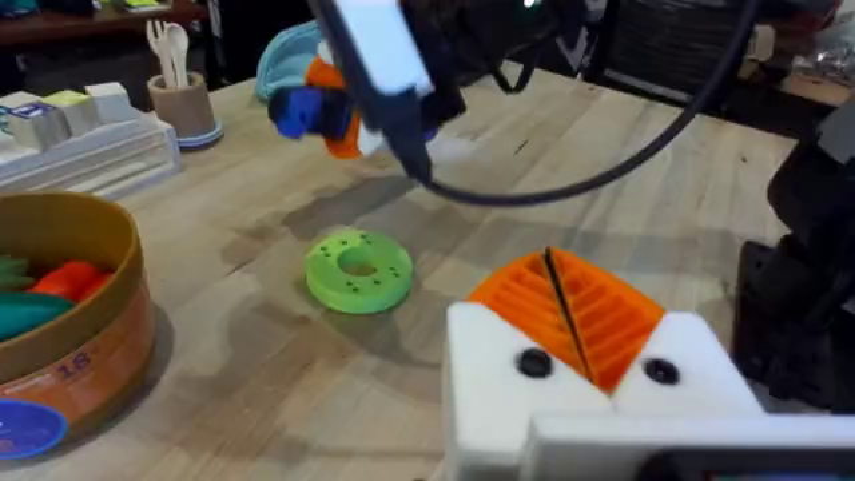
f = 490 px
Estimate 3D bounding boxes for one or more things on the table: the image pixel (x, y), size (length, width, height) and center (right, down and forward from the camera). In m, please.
1. green ring: [350, 271]; [0.085, 0.081, 0.021]; [-0.057, 0.030, 0.404] m

